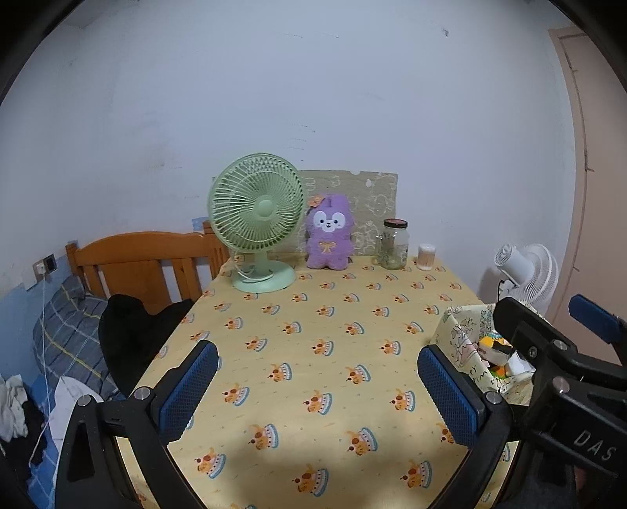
Does the purple plush toy fail to be nearer the camera than the green desk fan?
=> Yes.
If the only one of the purple plush toy and the green desk fan left unmoved is the one nearest the lens, is the purple plush toy left unmoved?
=> No.
